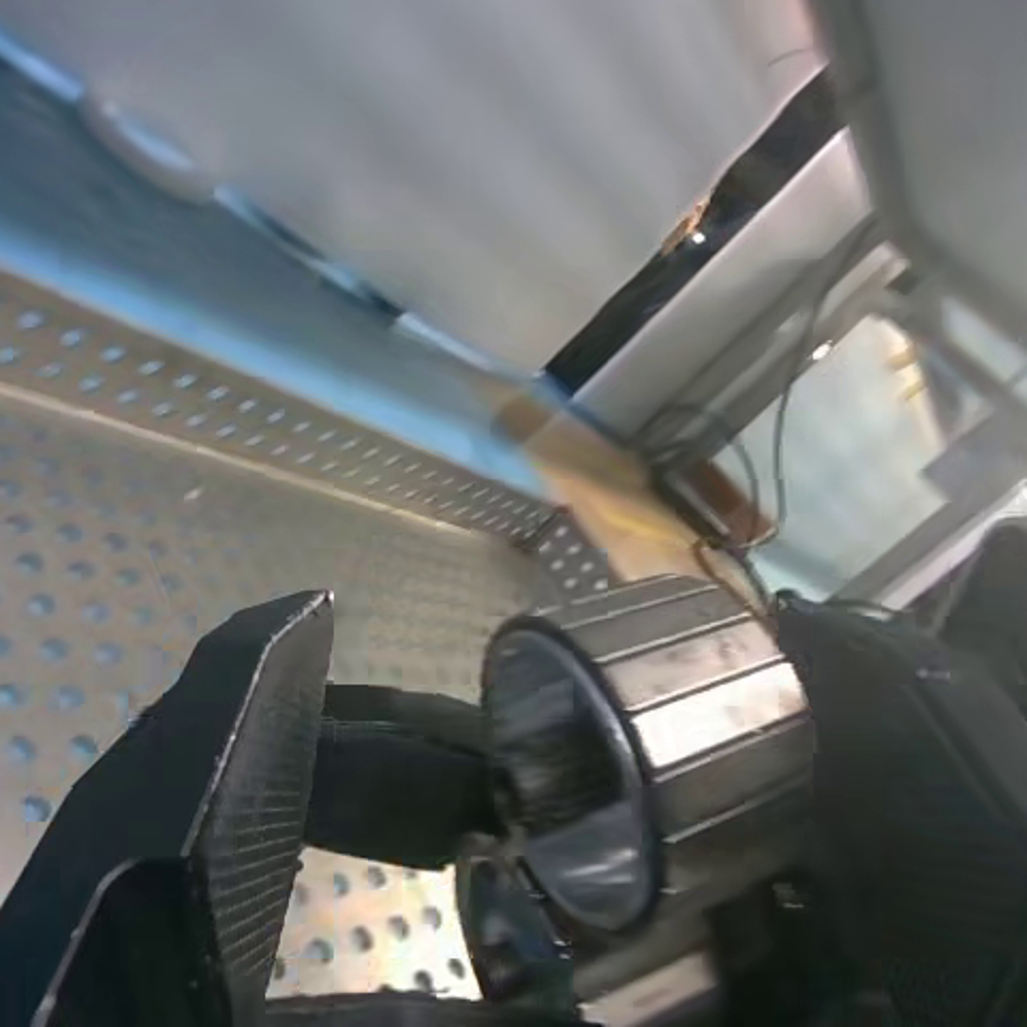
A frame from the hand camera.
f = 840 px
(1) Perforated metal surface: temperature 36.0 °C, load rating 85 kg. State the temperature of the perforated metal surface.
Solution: 36.0 °C
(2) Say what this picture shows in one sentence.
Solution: The picture shows a close-up of a black gripper and a grooved, hollow metallic cylinder above a perforated metal surface.
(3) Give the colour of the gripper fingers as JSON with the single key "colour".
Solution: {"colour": "black"}
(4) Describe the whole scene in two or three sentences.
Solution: A black gripper with a ridged finger pad is seen close up, next to a shiny, hollow metallic cylinder with grooves along its outside. Behind it is a perforated metal surface with a raised perforated edge and a blue strip beyond it. The tilted background also shows a large pale grey surface, some dark cables and a yellowish-brown area.
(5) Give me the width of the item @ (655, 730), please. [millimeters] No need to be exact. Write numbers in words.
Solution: thirty-nine millimetres
